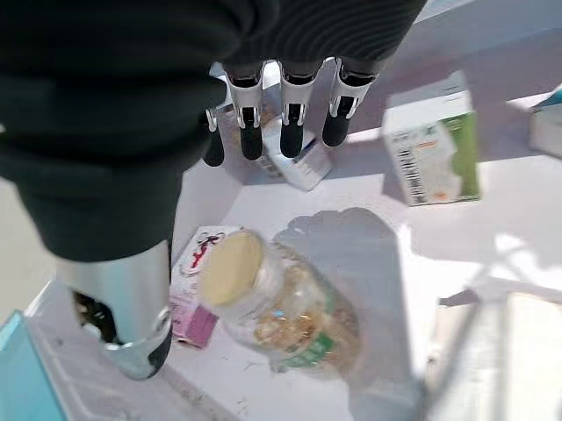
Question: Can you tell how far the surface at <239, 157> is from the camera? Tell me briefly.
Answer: Estimated at 33.6 cm.

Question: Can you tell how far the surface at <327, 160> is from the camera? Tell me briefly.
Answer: Estimated at 26.7 cm.

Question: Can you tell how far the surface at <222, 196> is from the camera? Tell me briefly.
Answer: Estimated at 32.3 cm.

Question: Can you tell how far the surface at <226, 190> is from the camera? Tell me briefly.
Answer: Estimated at 32.6 cm.

